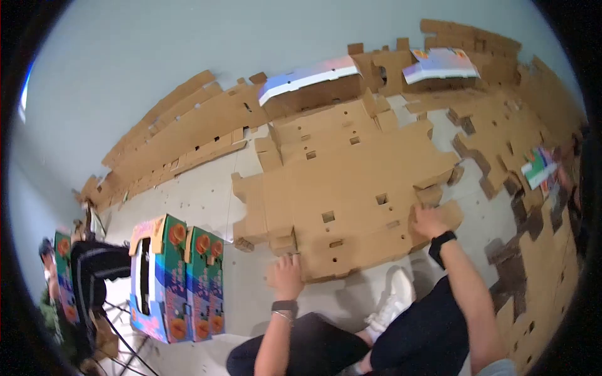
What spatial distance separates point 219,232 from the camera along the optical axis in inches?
30.19

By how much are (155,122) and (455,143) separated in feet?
5.326

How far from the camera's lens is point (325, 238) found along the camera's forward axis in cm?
54.1

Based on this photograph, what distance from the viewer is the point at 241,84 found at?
84.4cm

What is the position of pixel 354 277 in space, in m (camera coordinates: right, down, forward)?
(0.158, 0.285, 0.518)

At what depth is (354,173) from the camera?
631mm

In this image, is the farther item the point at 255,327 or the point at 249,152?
the point at 249,152

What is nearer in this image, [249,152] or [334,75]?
[334,75]

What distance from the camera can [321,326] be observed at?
0.418m

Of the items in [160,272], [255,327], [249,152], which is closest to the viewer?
[160,272]

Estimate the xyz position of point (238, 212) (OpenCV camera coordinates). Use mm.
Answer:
(-278, 127, 800)

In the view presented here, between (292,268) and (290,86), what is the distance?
69.0 centimetres

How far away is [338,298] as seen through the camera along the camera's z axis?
504 millimetres

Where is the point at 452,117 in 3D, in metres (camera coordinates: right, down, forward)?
(0.711, -0.315, 0.660)

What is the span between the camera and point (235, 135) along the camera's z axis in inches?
41.00

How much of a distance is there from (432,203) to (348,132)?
415 millimetres

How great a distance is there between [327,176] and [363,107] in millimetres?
333

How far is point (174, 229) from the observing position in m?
0.486

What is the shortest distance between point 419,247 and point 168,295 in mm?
725

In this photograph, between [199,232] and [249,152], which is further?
[249,152]

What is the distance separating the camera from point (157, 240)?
436mm

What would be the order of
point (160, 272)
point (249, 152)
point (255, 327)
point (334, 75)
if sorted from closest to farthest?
point (160, 272)
point (255, 327)
point (334, 75)
point (249, 152)

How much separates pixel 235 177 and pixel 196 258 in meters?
0.349
